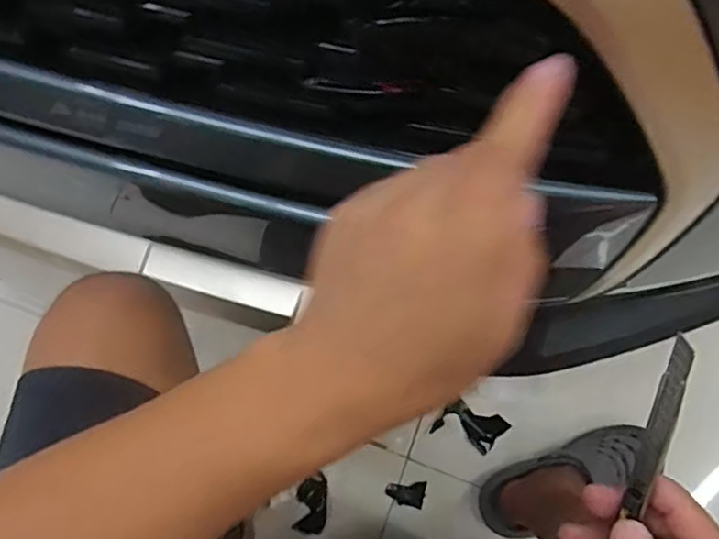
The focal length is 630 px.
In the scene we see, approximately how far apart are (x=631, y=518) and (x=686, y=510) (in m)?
0.03

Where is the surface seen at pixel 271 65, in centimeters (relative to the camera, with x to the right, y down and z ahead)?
(-4.6, -10.7, 33.1)

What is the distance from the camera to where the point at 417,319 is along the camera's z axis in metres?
0.23

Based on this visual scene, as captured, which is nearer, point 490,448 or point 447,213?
point 447,213

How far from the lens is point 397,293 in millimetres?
226

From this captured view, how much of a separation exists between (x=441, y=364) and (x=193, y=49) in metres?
0.21

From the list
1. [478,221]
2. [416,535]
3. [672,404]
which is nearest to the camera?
[478,221]

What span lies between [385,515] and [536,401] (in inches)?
11.34

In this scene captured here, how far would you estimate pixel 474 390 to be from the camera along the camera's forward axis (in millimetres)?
982

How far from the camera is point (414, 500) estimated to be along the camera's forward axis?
0.94 meters

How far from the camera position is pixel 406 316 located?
22.7 cm

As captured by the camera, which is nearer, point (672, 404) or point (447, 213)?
point (447, 213)

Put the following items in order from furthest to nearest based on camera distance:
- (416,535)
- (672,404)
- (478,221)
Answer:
1. (416,535)
2. (672,404)
3. (478,221)

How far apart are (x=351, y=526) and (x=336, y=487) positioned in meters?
0.06

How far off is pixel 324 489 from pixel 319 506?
0.03m

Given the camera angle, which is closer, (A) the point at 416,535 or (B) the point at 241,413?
(B) the point at 241,413

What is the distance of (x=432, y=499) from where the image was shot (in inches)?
36.92

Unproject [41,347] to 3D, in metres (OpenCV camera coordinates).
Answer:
(-0.245, 0.061, 0.488)

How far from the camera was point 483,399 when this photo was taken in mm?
977

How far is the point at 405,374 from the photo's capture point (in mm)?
232

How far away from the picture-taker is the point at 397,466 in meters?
0.95

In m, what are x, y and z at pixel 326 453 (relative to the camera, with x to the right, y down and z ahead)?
(-0.013, 0.071, 0.244)

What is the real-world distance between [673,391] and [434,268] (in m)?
0.12
